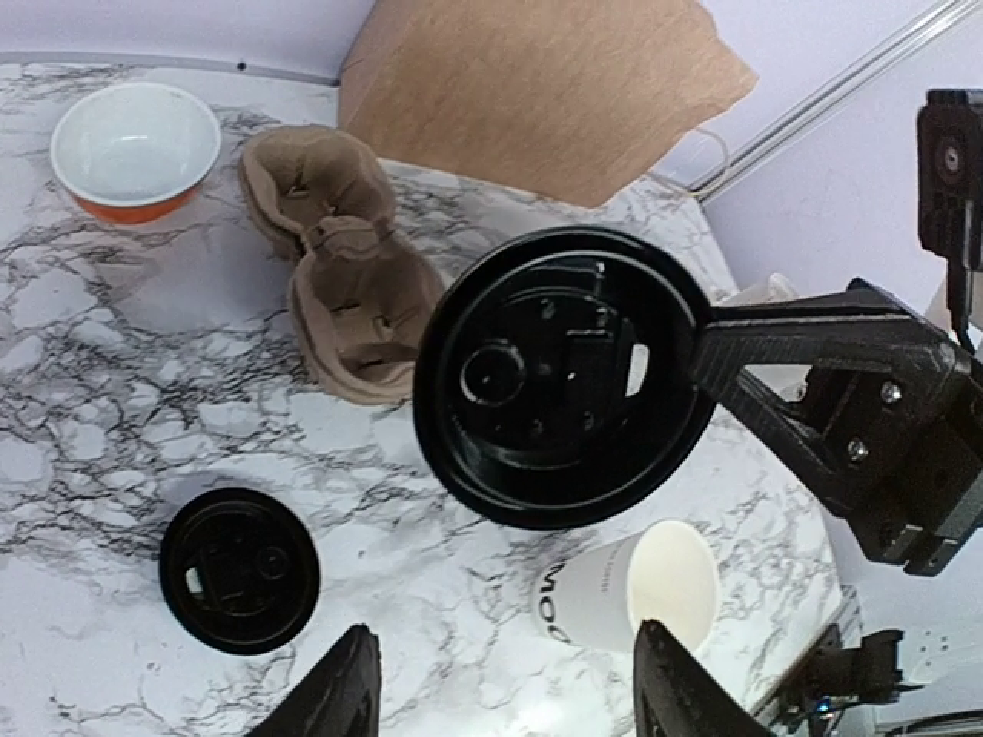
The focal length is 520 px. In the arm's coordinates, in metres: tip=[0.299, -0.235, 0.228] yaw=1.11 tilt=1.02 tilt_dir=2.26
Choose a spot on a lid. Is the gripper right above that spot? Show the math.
Lid: at (240, 571)
Going straight down, the gripper lands at: (298, 620)
Error right in the picture ≈ -0.033 m
Error up in the picture ≈ 0.022 m
Picture right, in the arm's axes = (cos(yaw), sin(yaw)) = (cos(1.11), sin(1.11)) = (0.445, 0.896)
Picture up, in the arm's axes = (-sin(yaw), cos(yaw)) = (-0.896, 0.445)
Move = error right × picture right + error up × picture up = -0.033 × (0.445, 0.896) + 0.022 × (-0.896, 0.445) = (-0.034, -0.020) m
Goal = tip + move = (0.299, -0.235) + (-0.034, -0.020) = (0.265, -0.255) m
Distance to move = √((-0.034)² + (-0.020)²) = 0.039 m
Lined up (within 0.02 m)? 0.039 ≥ 0.02, so no
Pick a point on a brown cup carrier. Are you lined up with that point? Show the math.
Brown cup carrier: at (366, 292)
Going straight down, the gripper lands at: (298, 620)
Error right in the picture ≈ 0.019 m
Error up in the picture ≈ 0.215 m
Picture right, in the arm's axes = (cos(yaw), sin(yaw)) = (cos(1.11), sin(1.11)) = (0.445, 0.896)
Picture up, in the arm's axes = (-sin(yaw), cos(yaw)) = (-0.896, 0.445)
Move = error right × picture right + error up × picture up = 0.019 × (0.445, 0.896) + 0.215 × (-0.896, 0.445) = (-0.184, 0.113) m
Goal = tip + move = (0.299, -0.235) + (-0.184, 0.113) = (0.115, -0.122) m
Distance to move = √((-0.184)² + 0.113²) = 0.216 m
Lined up (within 0.02 m)? 0.216 ≥ 0.02, so no
